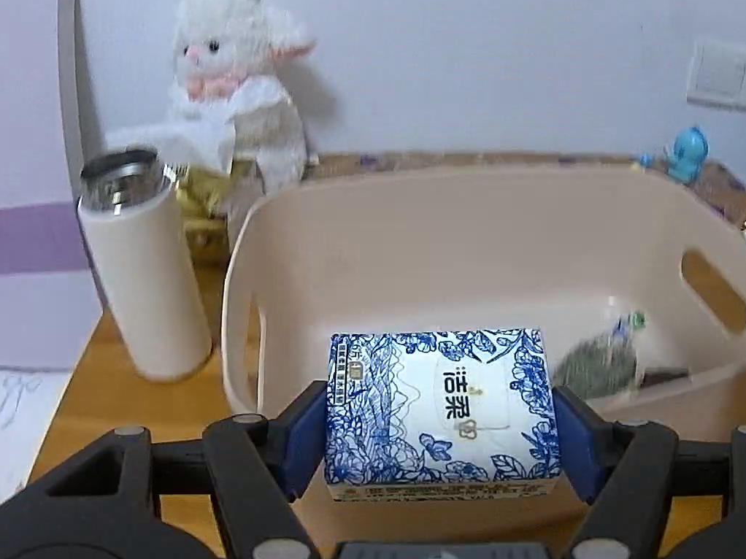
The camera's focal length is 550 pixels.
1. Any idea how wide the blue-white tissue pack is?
5.8 centimetres
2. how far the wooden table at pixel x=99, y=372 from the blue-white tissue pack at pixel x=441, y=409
33.8 centimetres
